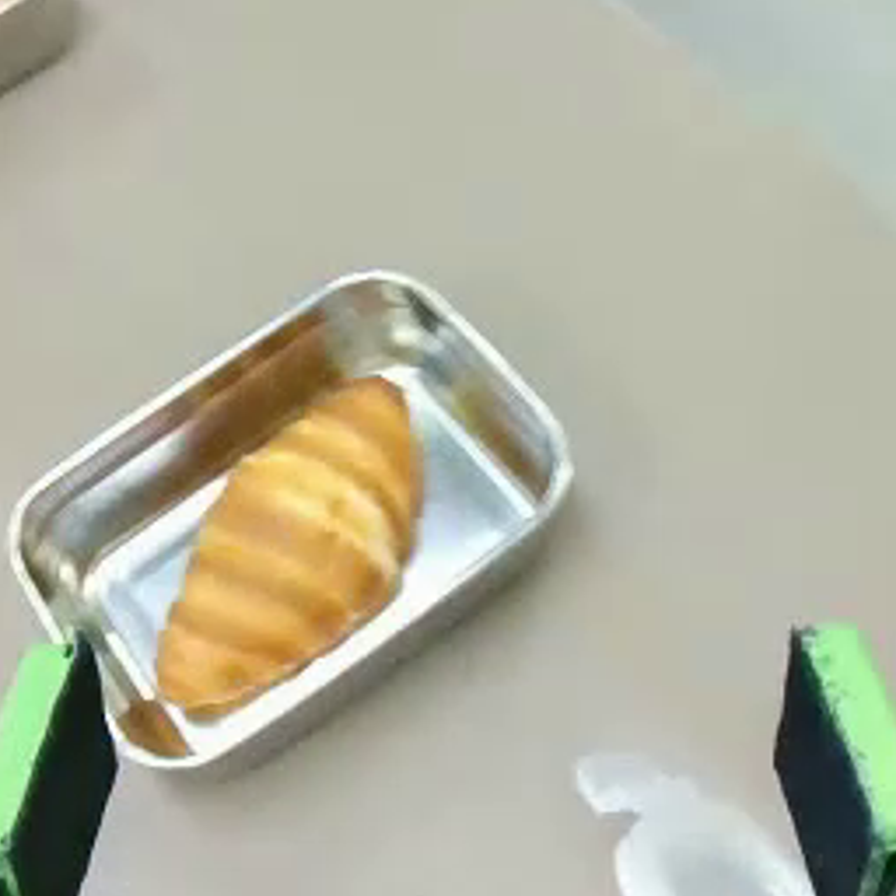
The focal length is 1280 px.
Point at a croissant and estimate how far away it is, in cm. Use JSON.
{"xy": [302, 551], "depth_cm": 41.0}
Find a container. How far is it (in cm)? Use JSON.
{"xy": [110, 526], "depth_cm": 47.5}
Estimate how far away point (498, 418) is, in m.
0.459
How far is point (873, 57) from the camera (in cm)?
162.7
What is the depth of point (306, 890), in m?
0.407
